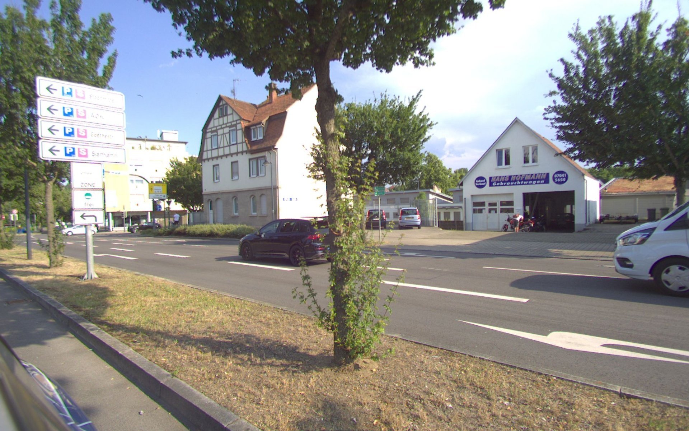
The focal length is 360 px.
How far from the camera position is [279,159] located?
1076 inches

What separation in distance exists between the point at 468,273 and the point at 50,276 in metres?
10.4

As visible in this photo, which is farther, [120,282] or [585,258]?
[585,258]

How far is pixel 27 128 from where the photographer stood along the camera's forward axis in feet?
36.2

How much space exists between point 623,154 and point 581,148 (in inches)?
64.6

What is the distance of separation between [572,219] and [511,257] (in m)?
20.9

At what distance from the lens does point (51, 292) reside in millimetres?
6966

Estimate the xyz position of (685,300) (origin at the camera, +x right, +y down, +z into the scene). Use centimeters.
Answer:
(579, 139, 598)

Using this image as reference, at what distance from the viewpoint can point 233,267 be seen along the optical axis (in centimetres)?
1113

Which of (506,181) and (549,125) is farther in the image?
(506,181)

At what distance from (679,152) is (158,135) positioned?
252 ft

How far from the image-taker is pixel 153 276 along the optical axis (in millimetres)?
8670

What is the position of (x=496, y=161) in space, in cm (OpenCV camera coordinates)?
(1179, -383, 2688)

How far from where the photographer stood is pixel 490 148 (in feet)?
88.2

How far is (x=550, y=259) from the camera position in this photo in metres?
11.1

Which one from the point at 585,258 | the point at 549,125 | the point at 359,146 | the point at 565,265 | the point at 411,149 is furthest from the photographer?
the point at 359,146

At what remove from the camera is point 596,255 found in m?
11.7

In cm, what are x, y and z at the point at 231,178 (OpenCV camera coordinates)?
(-938, -302, 3125)

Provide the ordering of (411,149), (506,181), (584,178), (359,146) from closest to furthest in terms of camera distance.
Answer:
(411,149) → (359,146) → (584,178) → (506,181)

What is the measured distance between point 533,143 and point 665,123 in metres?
15.7

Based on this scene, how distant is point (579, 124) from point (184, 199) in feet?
124

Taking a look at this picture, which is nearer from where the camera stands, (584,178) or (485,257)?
(485,257)

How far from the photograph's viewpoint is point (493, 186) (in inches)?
1062
